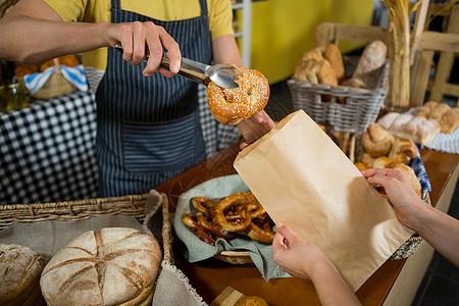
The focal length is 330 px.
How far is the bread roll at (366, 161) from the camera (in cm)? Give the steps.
Edge pixels: (360, 156), (373, 166)
Physical size ≈ 7.3 cm
Size in pixels = sqrt((373 - 360)^2 + (166 - 156)^2) = 16 px
Distance from the camera = focal length * physical size / size in pixels = 330 * 7.3 / 16 = 150.6 cm
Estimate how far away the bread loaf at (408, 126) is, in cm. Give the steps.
Edge pixels: (384, 115), (436, 135)
Physical size ≈ 31.0 cm
Size in pixels = sqrt((436 - 384)^2 + (135 - 115)^2) = 56 px
Distance from the camera = focal length * physical size / size in pixels = 330 * 31.0 / 56 = 182.7 cm
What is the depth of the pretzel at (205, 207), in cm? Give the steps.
Edge pixels: (190, 200), (215, 207)
Physical size ≈ 8.4 cm
Size in pixels = sqrt((215 - 190)^2 + (207 - 200)^2) = 26 px
Distance from the camera = focal length * physical size / size in pixels = 330 * 8.4 / 26 = 106.6 cm
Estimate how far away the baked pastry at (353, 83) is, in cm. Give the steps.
Edge pixels: (341, 84), (366, 86)
Physical size ≈ 14.4 cm
Size in pixels = sqrt((366 - 341)^2 + (86 - 84)^2) = 25 px
Distance from the camera = focal length * physical size / size in pixels = 330 * 14.4 / 25 = 190.1 cm
